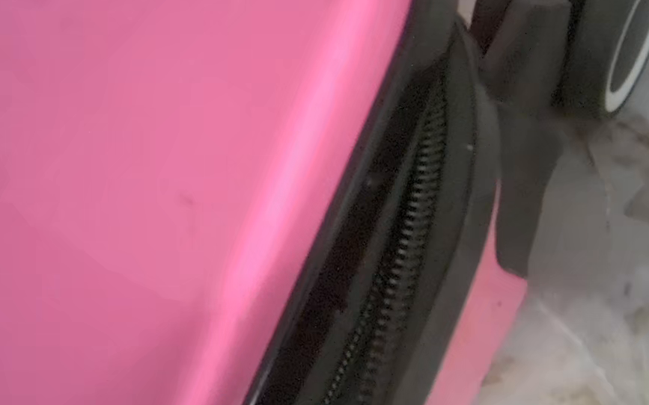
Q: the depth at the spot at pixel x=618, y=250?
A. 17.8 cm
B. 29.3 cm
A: A.
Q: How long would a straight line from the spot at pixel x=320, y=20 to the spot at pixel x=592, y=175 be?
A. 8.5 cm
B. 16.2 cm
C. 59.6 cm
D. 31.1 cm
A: B.
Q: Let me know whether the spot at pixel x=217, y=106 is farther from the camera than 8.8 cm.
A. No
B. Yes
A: A.
